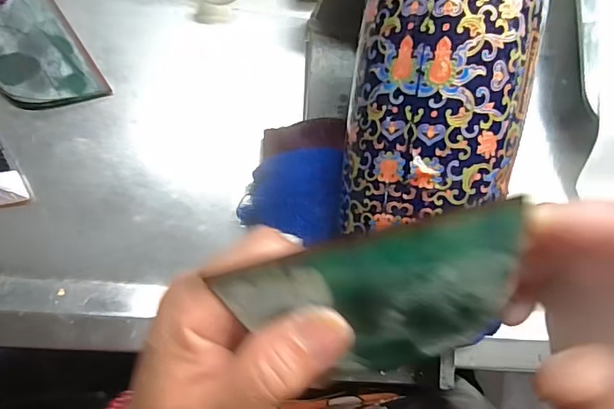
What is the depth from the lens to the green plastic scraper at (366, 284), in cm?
15.5
